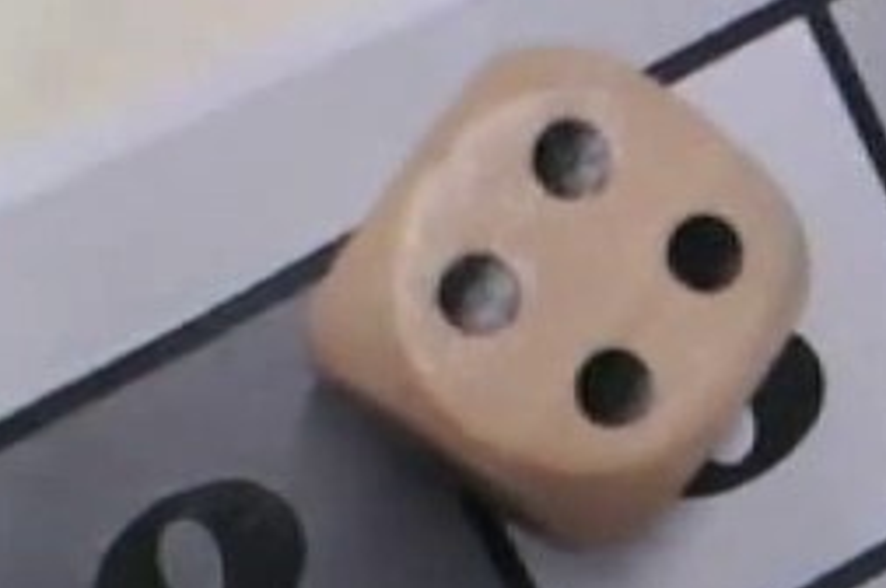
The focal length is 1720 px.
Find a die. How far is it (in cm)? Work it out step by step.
Location: (562, 302)
Edges: (448, 457), (699, 116)
Size in the image = √((699 − 448)² + (457 − 116)²) = 423 px
Real size ≈ 2.9 cm
Depth = focal length × real size / size in the image = 1720 × 2.9 / 423 = 11.8 cm
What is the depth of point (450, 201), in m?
0.116
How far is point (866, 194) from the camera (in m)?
0.148
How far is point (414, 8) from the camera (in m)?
0.145
